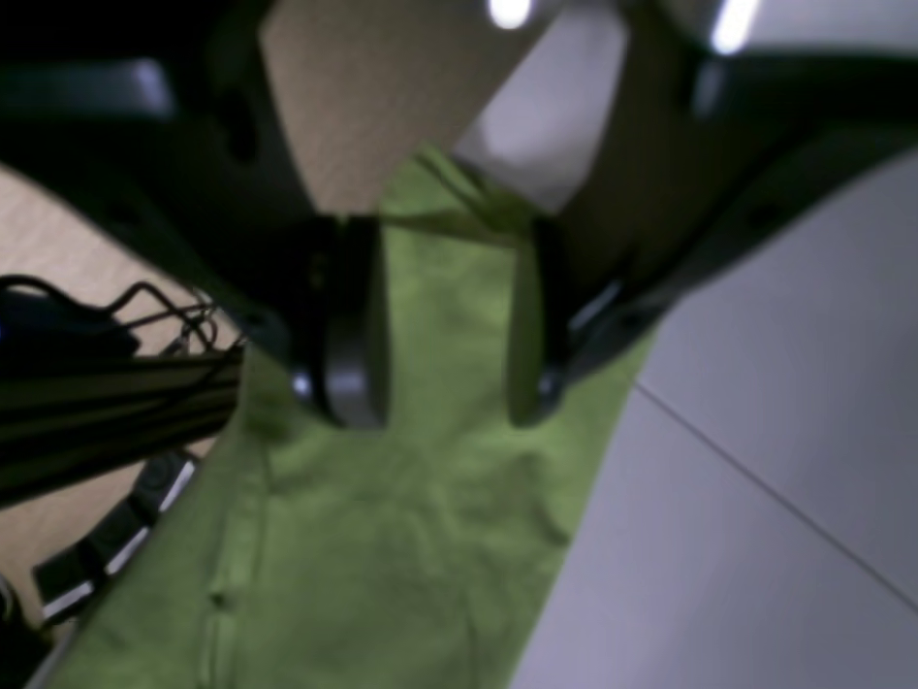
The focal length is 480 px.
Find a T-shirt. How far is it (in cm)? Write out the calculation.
Pixel: (365, 544)
Endpoints: (221, 438), (530, 632)
Size in the image = sqrt((530 - 221)**2 + (632 - 438)**2) = 365 px
Actual size ~ 13.9 cm
Depth = focal length * actual size / size in the image = 480 * 13.9 / 365 = 18.3 cm
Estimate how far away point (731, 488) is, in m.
0.195
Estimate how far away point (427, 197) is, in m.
0.195
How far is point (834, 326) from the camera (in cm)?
19.6
